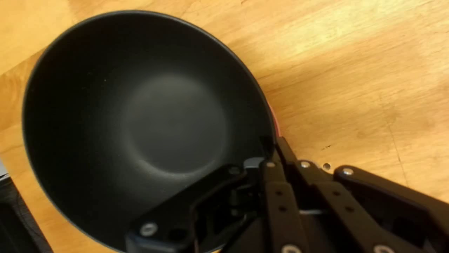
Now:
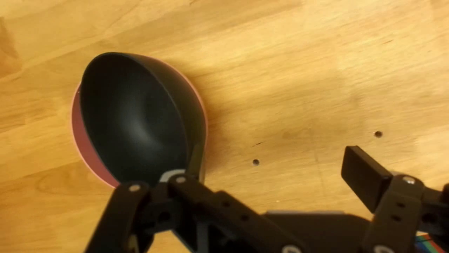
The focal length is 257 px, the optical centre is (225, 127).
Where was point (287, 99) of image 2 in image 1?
[360, 95]
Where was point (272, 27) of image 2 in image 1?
[337, 16]
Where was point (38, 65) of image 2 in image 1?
hidden
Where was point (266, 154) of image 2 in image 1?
[338, 156]
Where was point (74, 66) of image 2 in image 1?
hidden
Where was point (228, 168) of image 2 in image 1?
hidden
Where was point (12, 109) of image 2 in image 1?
hidden
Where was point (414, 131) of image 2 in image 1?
out of view
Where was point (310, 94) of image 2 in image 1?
[387, 86]
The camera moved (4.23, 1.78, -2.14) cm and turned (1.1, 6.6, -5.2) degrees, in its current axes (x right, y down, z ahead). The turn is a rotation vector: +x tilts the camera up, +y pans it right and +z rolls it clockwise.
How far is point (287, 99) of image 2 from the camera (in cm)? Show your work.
Match in image 1: (360, 95)
Lens distortion: small
With the camera's turn undone = (360, 95) rotated by (-1.1, -6.6, 5.2) degrees = (326, 112)
Parallax in x = 326 − 287 = 39 px
Pixels from centre = 326 − 225 = 101 px
Depth = (focal length × move right − pixels from centre × move ahead) ÷ parallax = (257 × 4.23 − 101 × (-2.14)) ÷ 39 = (1087.11 − (-216.14)) ÷ 39 = 1303.25 ÷ 39 = 33.4 cm
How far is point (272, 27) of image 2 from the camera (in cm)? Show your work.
Match in image 1: (337, 16)
Lens distortion: small
With the camera's turn undone = (337, 16) rotated by (-1.1, -6.6, 5.2) degrees = (311, 35)
Parallax in x = 311 − 272 = 39 px
Pixels from centre = 311 − 225 = 86 px
Depth = (focal length × move right − pixels from centre × move ahead) ÷ parallax = (257 × 4.23 − 86 × (-2.14)) ÷ 39 = (1087.11 − (-184.04)) ÷ 39 = 1271.15 ÷ 39 = 32.6 cm
